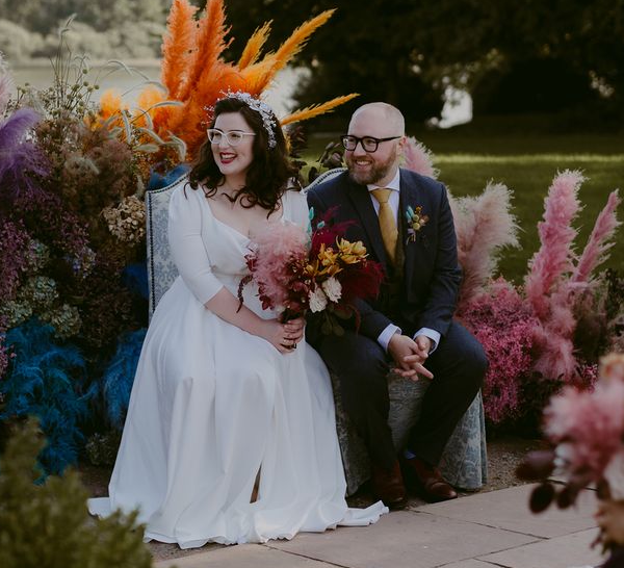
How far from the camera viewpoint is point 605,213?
5631mm

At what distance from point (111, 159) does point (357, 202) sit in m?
1.12

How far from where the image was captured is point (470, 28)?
20435mm

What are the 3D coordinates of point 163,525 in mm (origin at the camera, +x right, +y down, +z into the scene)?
(-544, 887, 4399)

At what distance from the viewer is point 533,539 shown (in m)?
4.18

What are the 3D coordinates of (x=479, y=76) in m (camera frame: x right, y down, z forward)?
(3.40, -4.20, 24.22)

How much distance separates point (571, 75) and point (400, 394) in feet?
62.8

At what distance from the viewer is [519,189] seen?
36.6ft

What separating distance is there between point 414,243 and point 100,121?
5.36ft

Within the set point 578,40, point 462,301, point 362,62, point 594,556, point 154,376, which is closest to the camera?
point 594,556

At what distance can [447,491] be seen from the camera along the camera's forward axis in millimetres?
4807

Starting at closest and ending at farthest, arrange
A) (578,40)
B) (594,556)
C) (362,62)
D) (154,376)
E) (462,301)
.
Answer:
(594,556)
(154,376)
(462,301)
(578,40)
(362,62)

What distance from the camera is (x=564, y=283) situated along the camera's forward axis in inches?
227

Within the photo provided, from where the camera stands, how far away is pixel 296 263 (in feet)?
14.4

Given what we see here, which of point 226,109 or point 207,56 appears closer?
point 226,109

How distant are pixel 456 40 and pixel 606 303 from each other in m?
15.7

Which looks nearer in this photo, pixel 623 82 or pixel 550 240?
pixel 550 240

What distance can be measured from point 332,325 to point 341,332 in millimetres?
53

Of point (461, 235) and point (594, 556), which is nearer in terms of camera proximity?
point (594, 556)

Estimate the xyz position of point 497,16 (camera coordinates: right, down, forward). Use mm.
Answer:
(3011, -4344, 19395)

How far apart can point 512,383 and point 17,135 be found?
96.7 inches

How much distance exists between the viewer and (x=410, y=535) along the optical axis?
4316 mm

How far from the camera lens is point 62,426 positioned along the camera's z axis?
5.13 m
